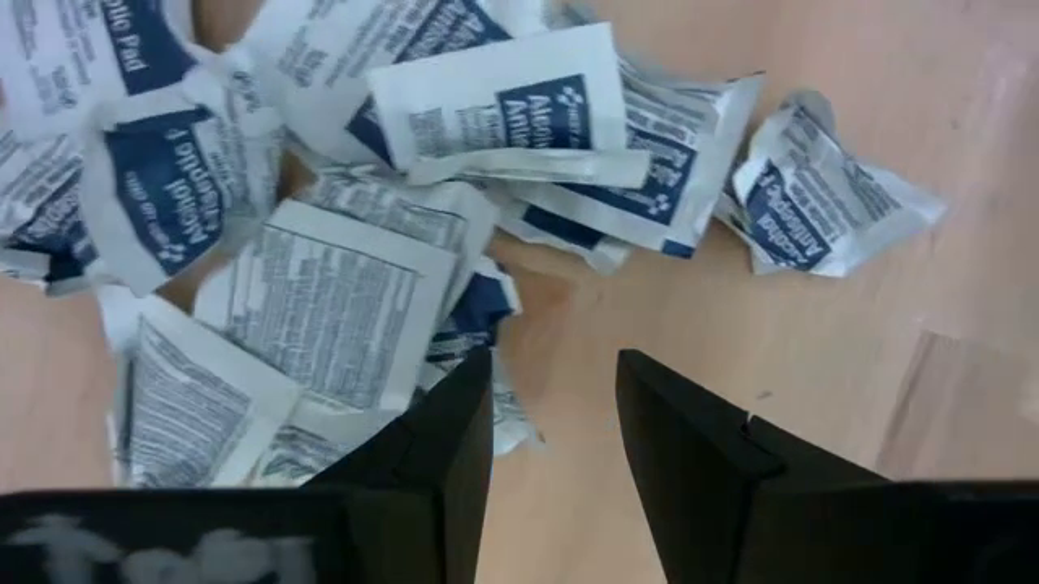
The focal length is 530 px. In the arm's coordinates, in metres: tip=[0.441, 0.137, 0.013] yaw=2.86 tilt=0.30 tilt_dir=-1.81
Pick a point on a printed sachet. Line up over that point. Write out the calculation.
Printed sachet: at (351, 309)
Going straight down, the gripper lands at: (562, 364)
Offset right in the picture ~ -0.045 m
Offset up in the picture ~ 0.015 m
Picture right, in the arm's axes = (cos(yaw), sin(yaw)) = (cos(2.86), sin(2.86)) = (-0.961, 0.278)
Picture up, in the arm's axes = (-sin(yaw), cos(yaw)) = (-0.278, -0.961)
Move = offset right * picture right + offset up * picture up = -0.045 * (-0.961, 0.278) + 0.015 * (-0.278, -0.961) = (0.039, -0.027) m
Goal = tip + move = (0.441, 0.137) + (0.039, -0.027) = (0.480, 0.110) m
Distance to move = sqrt(0.039**2 + (-0.027)**2) = 0.047 m
Lined up to begin with (within 0.02 m)? 0.047 >= 0.02, so no
